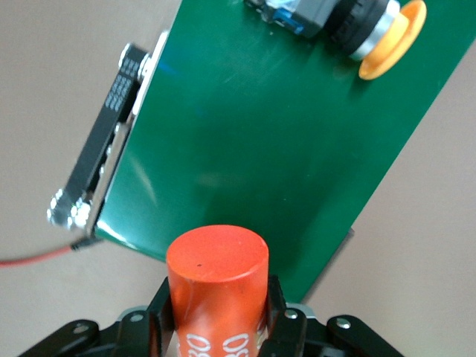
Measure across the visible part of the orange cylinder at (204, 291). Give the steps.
Actual size: about 4.1 cm
Edges: (170, 291), (266, 291)
Size in pixels = 266 - 170 = 96 px
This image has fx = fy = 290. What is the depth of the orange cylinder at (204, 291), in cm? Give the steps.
Distance = focal length * actual size / size in pixels = 290 * 4.1 / 96 = 12.4 cm
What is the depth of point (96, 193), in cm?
17.7
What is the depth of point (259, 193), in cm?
17.7
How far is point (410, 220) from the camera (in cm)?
26.5
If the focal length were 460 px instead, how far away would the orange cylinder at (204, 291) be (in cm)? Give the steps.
Distance = focal length * actual size / size in pixels = 460 * 4.1 / 96 = 19.6 cm
